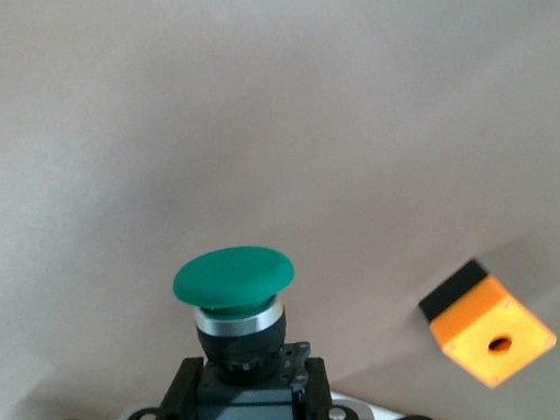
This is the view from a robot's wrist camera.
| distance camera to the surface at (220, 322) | 128 mm. |
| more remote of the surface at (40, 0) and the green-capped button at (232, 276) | The surface at (40, 0). |
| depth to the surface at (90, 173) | 342 mm. |
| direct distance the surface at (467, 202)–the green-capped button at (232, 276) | 298 mm. |
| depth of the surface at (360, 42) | 310 mm. |
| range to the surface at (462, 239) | 388 mm. |
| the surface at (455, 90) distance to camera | 329 mm. |
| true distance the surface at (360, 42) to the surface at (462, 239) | 200 mm. |
